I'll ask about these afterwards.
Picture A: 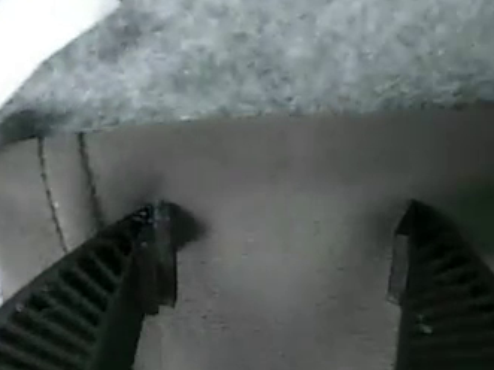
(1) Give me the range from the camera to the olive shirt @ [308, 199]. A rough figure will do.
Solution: Around 124 mm.
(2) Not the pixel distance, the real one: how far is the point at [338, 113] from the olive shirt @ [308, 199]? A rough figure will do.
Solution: Somewhere around 17 mm.
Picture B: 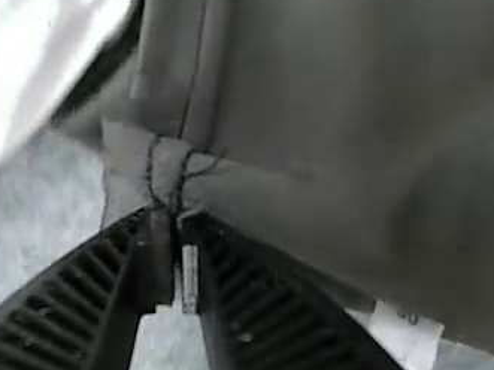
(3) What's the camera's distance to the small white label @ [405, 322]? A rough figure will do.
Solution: Close to 152 mm.
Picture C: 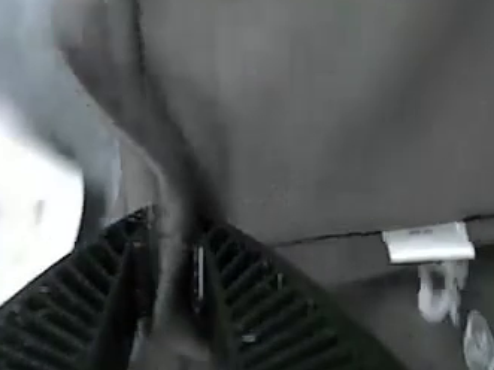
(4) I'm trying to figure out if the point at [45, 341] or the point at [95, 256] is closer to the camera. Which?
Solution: The point at [45, 341] is nearer.
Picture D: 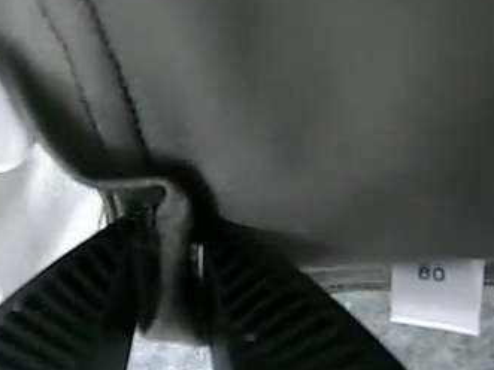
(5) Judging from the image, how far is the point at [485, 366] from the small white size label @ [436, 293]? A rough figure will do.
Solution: Looks like 30 mm.
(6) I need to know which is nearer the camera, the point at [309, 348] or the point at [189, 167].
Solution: The point at [309, 348] is nearer.
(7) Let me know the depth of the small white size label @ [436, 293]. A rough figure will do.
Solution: Close to 142 mm.
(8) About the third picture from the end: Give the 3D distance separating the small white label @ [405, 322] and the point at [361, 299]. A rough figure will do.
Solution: They're about 11 mm apart.
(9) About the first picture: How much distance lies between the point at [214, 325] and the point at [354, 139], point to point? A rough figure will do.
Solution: I get 46 mm.
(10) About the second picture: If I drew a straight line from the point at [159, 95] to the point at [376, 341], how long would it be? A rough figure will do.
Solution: I get 67 mm.
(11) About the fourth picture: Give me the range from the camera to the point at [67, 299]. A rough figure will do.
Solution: Roughly 102 mm.
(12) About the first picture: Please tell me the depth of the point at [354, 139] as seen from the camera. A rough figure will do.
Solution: 119 mm, roughly.
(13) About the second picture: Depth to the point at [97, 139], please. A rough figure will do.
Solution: 143 mm from the camera.
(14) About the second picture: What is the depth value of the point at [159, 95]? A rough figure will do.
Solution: Somewhere near 137 mm.
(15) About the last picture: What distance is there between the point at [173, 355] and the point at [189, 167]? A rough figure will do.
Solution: Estimated: 46 mm.
